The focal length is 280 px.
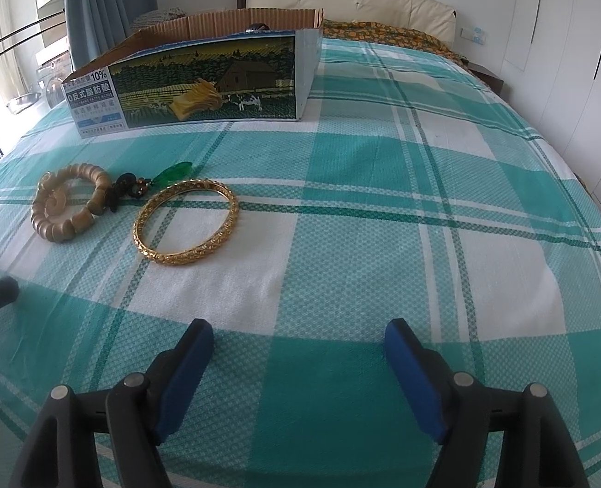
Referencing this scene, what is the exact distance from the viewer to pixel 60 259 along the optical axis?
0.465ft

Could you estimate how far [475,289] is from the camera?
13.2 centimetres

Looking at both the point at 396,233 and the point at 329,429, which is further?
the point at 396,233

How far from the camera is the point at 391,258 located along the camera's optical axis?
5.73 inches

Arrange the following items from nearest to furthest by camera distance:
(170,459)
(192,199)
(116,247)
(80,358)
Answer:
(170,459), (80,358), (116,247), (192,199)

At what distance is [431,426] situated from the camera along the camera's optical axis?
0.198 ft

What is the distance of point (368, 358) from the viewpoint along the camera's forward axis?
112 mm

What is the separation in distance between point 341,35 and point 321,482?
212.2cm

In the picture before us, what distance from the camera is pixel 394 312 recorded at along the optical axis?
12.6 centimetres

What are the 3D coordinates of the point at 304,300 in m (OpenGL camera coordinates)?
(0.002, -0.026, -0.130)

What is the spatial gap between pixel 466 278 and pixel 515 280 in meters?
0.038

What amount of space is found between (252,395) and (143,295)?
76mm

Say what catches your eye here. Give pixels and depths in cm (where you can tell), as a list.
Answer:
- gold bangle (185, 222)
- green pendant (177, 173): 18.7 cm
- open cardboard box (211, 84): 21.2 cm
- wooden bead bracelet (68, 222)

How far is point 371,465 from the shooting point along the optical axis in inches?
3.22

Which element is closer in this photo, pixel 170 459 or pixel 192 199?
pixel 170 459

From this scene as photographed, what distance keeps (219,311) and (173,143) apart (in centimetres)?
17.3

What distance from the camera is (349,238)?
0.504 ft

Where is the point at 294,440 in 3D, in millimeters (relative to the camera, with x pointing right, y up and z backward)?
(-2, -75, -90)
